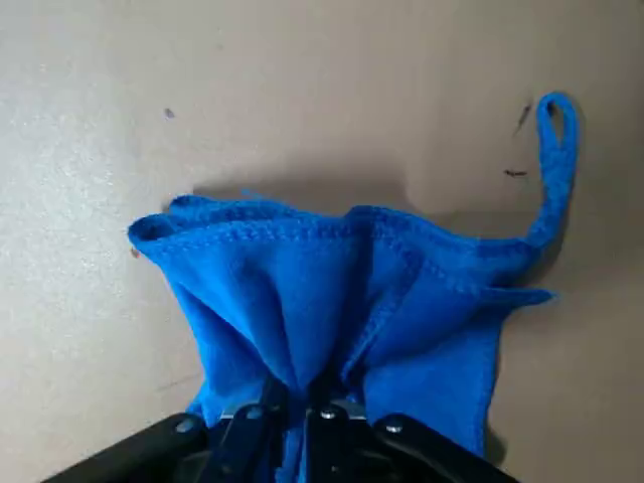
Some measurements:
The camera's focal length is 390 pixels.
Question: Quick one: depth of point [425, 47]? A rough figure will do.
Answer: Around 122 mm.

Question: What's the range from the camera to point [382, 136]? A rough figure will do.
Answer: Around 132 mm.

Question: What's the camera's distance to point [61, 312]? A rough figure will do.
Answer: Around 163 mm.

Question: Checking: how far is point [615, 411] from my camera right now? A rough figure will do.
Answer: Around 173 mm.

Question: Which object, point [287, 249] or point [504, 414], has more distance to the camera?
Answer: Point [504, 414].

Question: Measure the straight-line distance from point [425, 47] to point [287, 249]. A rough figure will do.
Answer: Around 77 mm.

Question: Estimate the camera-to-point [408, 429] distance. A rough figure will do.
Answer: Around 100 mm.

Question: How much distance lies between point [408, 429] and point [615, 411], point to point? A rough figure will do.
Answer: Around 133 mm.

